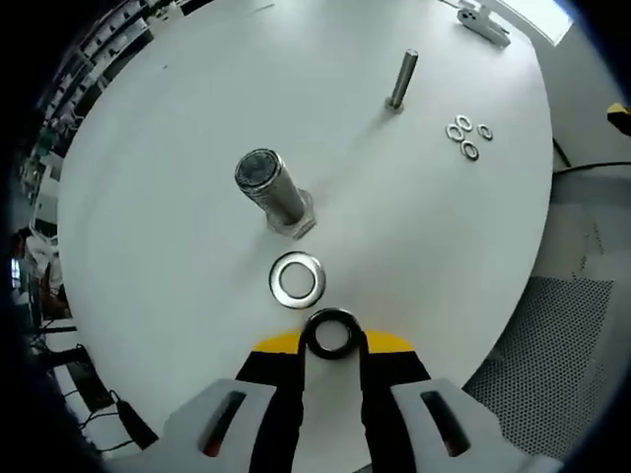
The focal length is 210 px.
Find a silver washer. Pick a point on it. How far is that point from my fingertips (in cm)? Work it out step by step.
Where the fingertips would meet: at (325, 321), depth ≈ 12.4 cm
Silver washer: at (301, 258), depth ≈ 13.3 cm
Ahead = object depth - fingertip depth = 13.3 - 12.4 = 0.9 cm
Right of the fingertips ≈ -1.6 cm
Down from the fingertips ≈ -3.9 cm
Total distance = √(ahead² + right² + down²) = √(0.9² + (-1.6)² + (-3.9)²) = 4.3 cm
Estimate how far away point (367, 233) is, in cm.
13.5
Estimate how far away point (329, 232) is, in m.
0.136
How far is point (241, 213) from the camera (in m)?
0.139
